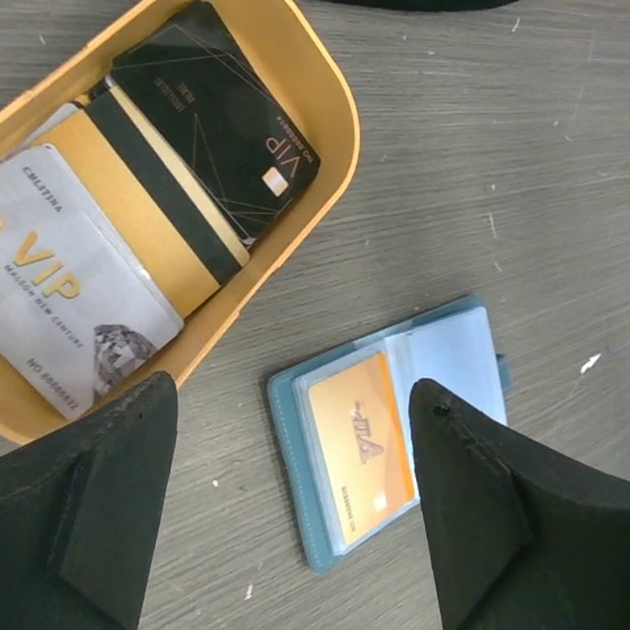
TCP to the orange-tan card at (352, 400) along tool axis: 6.8 centimeters
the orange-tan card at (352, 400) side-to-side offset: right by 2.8 centimeters
